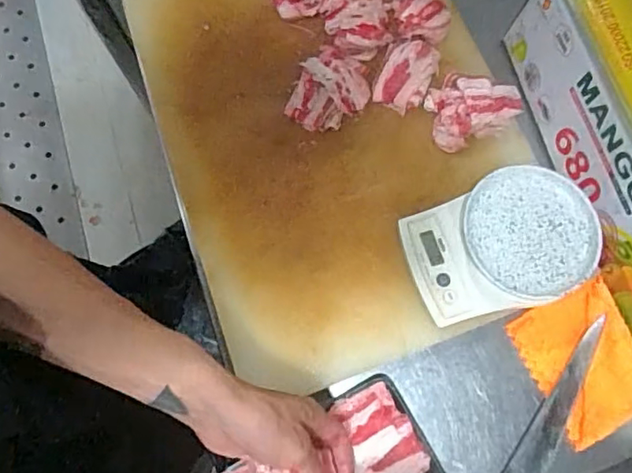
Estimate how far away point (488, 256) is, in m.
0.553
